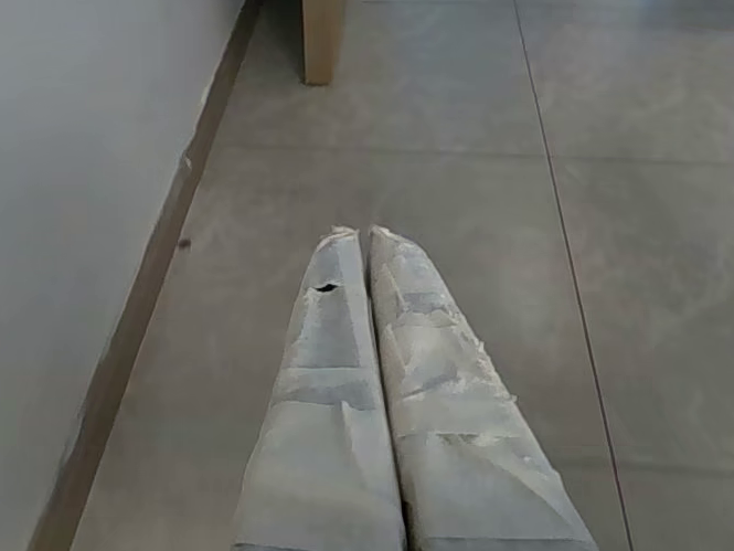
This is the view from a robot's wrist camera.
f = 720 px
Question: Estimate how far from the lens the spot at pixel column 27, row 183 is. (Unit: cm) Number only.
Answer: 61.3

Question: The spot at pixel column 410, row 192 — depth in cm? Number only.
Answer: 120.4

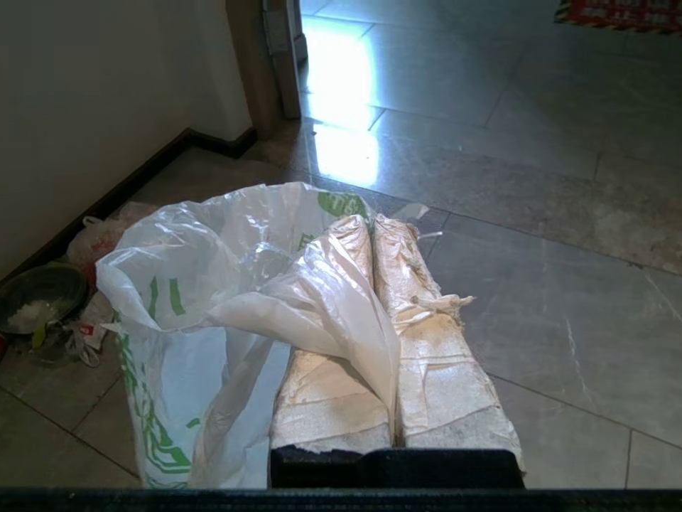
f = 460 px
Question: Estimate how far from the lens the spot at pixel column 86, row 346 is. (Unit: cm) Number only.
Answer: 84.9

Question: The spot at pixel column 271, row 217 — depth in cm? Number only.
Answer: 27.4

